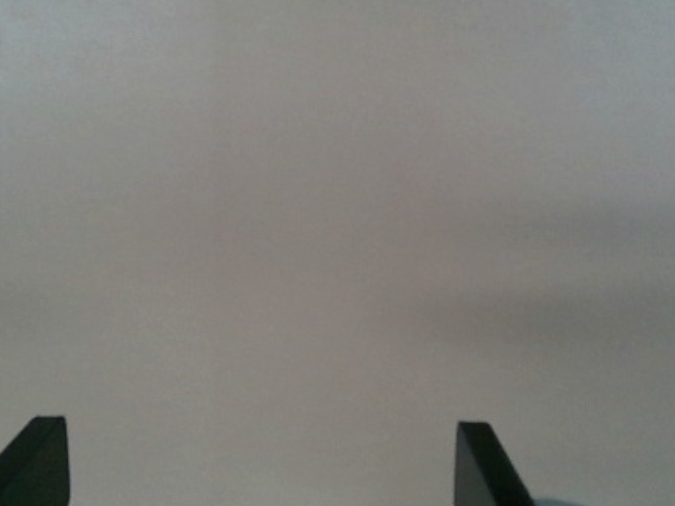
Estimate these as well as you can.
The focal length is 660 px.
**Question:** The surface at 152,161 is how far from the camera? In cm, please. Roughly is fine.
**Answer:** 56

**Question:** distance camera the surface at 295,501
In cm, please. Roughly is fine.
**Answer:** 64

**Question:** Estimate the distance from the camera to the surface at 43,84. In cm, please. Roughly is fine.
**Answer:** 54

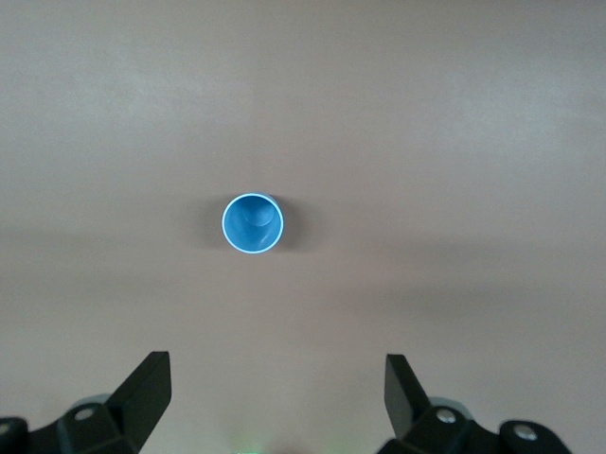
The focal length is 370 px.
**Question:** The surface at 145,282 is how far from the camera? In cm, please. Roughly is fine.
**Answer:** 60

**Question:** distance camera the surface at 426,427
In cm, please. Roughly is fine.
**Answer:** 10

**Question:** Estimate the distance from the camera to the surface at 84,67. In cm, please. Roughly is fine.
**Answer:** 53

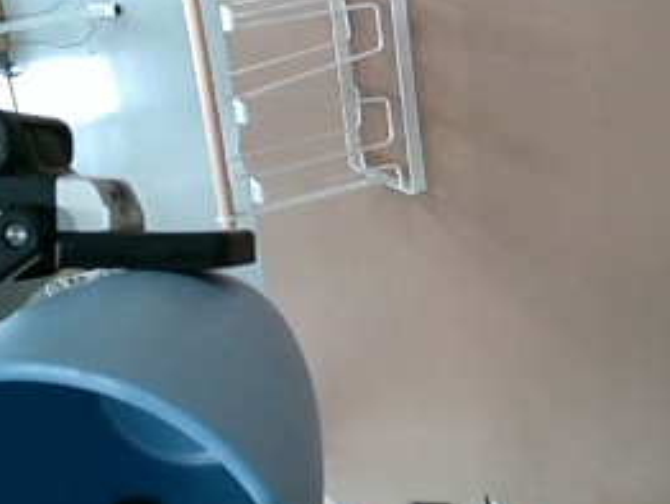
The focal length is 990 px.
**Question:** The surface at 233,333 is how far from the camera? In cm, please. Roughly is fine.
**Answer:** 18

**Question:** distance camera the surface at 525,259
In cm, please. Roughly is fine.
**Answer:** 81

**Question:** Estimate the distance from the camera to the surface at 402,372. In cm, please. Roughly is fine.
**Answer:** 111

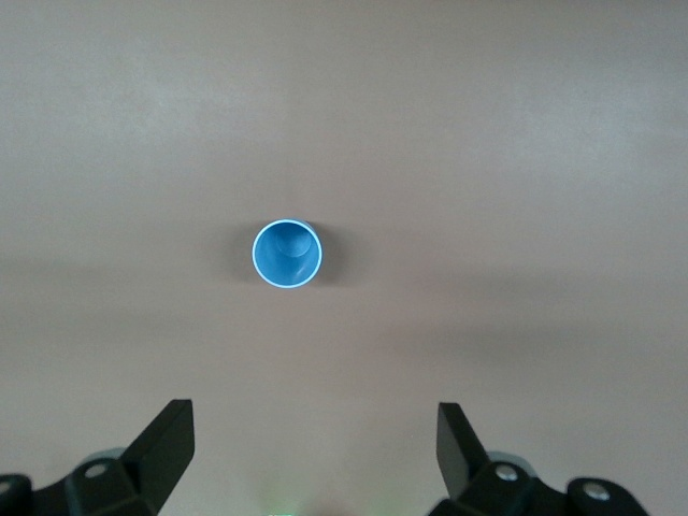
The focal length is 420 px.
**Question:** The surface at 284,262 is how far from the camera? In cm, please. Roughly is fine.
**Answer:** 56

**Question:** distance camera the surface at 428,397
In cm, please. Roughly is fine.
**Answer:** 63

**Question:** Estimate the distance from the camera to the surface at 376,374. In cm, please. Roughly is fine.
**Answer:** 62

